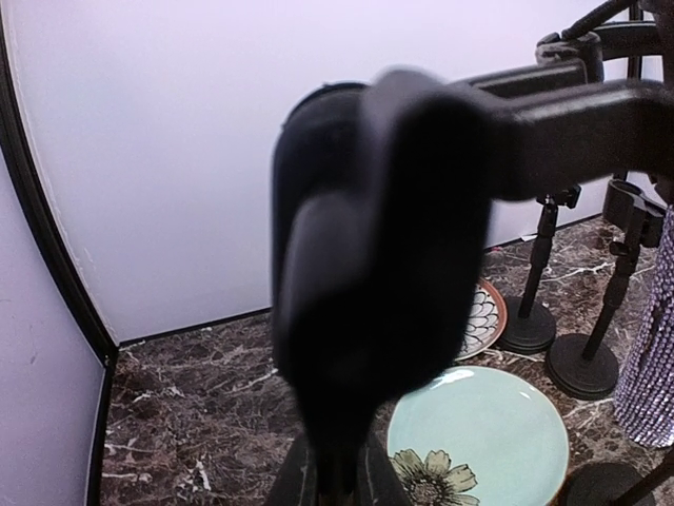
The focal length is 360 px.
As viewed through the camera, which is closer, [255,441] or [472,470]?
[472,470]

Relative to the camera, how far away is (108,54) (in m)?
0.34

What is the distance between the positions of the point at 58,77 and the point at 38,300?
0.952 feet

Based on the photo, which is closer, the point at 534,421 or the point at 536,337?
the point at 534,421

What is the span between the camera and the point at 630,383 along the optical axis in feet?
1.03

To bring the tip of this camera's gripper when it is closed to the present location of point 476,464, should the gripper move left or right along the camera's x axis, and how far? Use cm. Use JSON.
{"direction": "right", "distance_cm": 14.5}

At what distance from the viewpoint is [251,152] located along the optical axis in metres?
0.46

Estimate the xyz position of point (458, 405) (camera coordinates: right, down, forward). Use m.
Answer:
(0.144, 0.167, 0.359)

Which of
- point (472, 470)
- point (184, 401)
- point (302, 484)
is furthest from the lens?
point (184, 401)

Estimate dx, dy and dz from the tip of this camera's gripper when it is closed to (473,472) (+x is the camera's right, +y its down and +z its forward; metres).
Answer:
(0.139, 0.159, 0.197)

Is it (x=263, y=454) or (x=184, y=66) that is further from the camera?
(x=184, y=66)

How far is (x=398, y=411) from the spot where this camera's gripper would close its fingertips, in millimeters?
294

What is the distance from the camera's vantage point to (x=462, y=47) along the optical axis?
470 millimetres

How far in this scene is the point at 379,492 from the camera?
0.06 m

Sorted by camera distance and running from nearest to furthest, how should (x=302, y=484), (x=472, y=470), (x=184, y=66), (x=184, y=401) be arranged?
(x=302, y=484) < (x=472, y=470) < (x=184, y=66) < (x=184, y=401)

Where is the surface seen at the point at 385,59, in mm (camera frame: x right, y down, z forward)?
(81, -271, 451)

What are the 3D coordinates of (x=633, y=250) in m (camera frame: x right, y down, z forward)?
(0.303, -0.004, 0.270)

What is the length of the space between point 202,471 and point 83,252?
34.8 centimetres

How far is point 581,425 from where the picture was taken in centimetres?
30.9

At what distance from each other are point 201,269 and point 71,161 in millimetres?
249

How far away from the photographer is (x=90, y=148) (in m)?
0.39

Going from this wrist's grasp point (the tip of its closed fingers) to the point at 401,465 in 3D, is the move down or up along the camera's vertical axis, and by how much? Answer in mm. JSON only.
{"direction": "down", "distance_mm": 149}

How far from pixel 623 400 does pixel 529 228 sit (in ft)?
1.48

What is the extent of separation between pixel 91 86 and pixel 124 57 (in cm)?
5.7

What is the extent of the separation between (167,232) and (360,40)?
1.232ft

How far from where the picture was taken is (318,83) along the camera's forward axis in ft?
1.45

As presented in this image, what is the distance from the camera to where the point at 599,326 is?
33.5 centimetres
